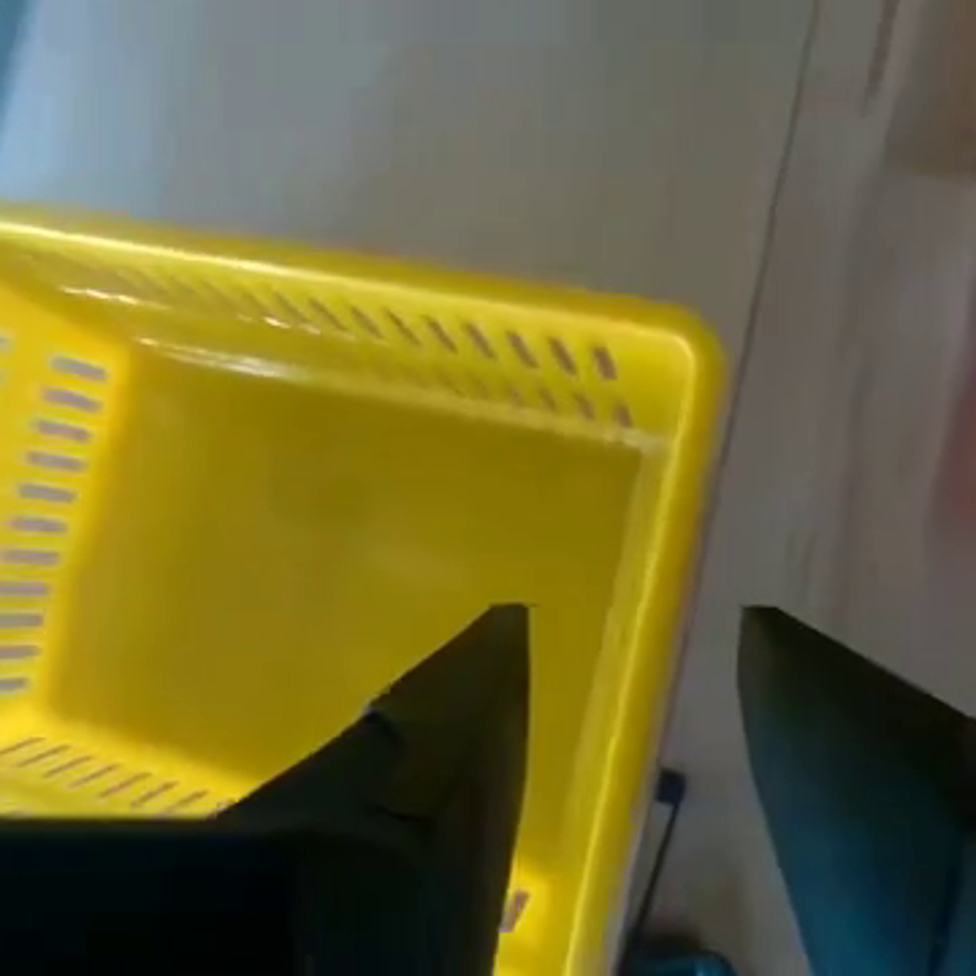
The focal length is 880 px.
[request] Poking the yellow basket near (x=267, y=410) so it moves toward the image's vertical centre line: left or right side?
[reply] Left
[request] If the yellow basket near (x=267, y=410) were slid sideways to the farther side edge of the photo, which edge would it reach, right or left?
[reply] Right
